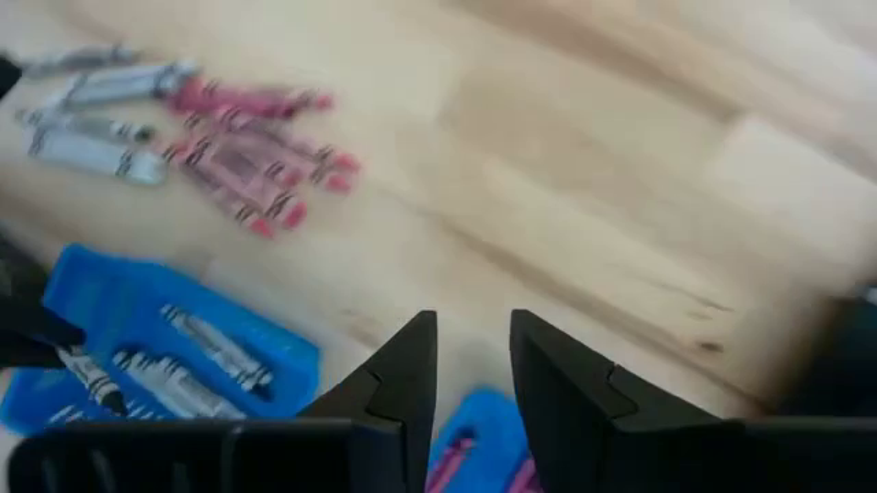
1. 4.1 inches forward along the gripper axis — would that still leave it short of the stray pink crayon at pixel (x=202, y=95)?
Yes
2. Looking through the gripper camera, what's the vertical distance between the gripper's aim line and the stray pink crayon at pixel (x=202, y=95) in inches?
up 2.0
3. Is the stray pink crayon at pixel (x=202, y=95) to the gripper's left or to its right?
left
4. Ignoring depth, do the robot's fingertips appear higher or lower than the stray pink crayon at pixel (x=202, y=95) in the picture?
Lower
